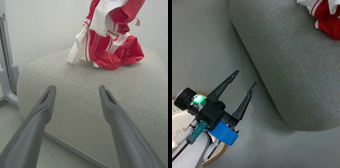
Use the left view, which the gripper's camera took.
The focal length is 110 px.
Which of the clothing near (109, 39) or the grey post near (6, 58) is the shorter distance from the camera? the clothing
What's the distance to the seat near (78, 106) from the camera position? 314 mm
How much more depth does the point at (69, 8) have than the point at (97, 115)? 653 mm
How far does the camera sit from the point at (118, 66)? 378 mm
In this picture, how far from the camera is the point at (1, 69)? 579 mm
Which is the more faraway one, the point at (108, 133) or the point at (108, 52)? the point at (108, 52)
